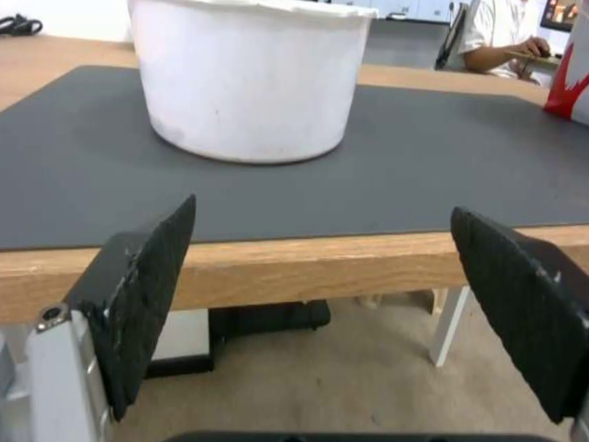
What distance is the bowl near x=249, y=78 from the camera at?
0.246 m, roughly.
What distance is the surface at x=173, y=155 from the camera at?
0.284 m, roughly.
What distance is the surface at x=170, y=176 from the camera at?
0.255 m, roughly.
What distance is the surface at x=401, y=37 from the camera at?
3.139 m, roughly.
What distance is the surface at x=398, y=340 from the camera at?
1.293 m, roughly.
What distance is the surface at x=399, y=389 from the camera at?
1.131 m, roughly.
